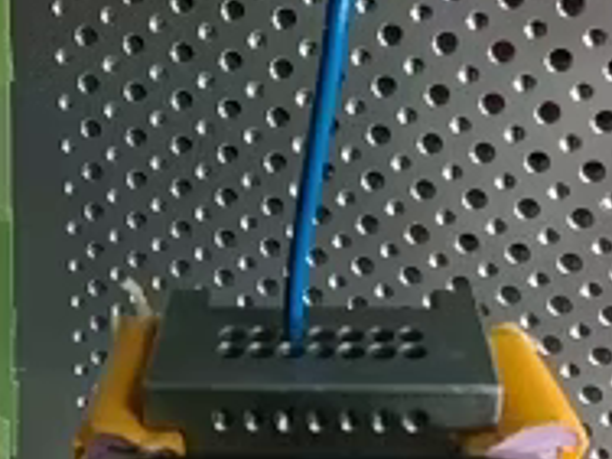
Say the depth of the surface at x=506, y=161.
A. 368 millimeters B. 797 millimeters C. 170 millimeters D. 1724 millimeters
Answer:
A.
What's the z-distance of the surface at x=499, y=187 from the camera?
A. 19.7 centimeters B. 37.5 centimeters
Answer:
B.
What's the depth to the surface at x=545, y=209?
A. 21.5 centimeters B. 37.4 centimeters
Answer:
B.
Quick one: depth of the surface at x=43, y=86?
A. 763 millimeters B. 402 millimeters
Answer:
B.
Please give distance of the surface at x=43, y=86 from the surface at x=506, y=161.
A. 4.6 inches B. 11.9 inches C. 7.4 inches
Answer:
C.
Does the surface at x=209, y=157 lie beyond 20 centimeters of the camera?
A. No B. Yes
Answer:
B.
